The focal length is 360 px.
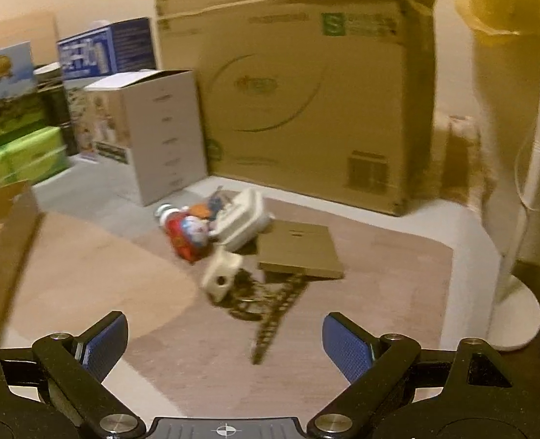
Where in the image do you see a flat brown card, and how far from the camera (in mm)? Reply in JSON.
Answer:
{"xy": [300, 256], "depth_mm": 371}

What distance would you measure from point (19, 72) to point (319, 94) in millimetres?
602

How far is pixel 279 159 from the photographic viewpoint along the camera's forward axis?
514 mm

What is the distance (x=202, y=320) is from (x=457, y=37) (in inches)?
36.73

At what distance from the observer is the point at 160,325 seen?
12.37 inches

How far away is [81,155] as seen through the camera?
2.399 ft

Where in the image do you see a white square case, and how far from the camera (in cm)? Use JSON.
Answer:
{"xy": [244, 217], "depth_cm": 38.6}

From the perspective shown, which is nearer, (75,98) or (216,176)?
(216,176)

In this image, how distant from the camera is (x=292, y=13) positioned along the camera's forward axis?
0.396 meters

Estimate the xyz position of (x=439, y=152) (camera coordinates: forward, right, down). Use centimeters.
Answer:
(64.4, 32.9, -12.8)

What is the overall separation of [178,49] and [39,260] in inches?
14.76

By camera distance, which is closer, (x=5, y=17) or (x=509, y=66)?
(x=509, y=66)

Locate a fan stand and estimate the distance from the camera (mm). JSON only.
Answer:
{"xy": [521, 312], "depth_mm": 833}

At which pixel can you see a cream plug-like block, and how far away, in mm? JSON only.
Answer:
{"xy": [222, 275], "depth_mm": 327}

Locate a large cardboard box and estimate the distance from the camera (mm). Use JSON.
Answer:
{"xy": [305, 72], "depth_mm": 429}

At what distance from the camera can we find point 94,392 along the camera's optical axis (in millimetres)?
62

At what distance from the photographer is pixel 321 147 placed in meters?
0.470

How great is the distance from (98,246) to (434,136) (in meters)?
0.684

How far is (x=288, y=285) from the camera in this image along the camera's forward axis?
34.3cm

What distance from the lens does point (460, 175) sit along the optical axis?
55.2 centimetres

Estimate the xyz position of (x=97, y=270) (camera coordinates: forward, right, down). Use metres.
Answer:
(0.386, -0.197, 0.058)

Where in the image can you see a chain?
[276, 312]

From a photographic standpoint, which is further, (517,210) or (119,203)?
(517,210)
